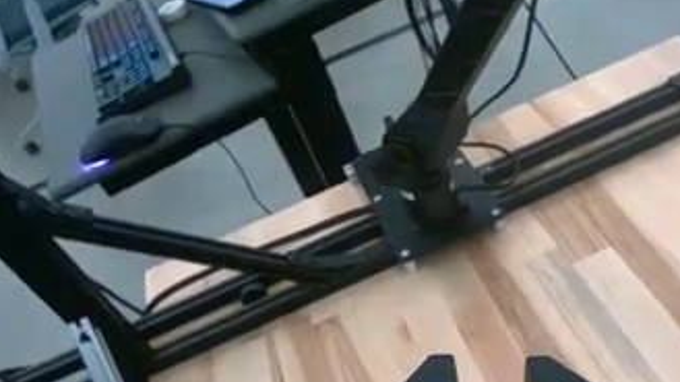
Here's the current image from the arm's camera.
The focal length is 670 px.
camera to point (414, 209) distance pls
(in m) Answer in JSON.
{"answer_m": 0.730}

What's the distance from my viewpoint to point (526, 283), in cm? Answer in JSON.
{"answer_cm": 64.2}

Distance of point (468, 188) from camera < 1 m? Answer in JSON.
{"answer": true}

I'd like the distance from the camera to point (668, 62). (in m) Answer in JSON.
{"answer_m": 0.821}

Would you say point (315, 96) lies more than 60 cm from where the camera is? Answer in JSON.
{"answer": true}

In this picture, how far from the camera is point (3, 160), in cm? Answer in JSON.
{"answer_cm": 330.7}

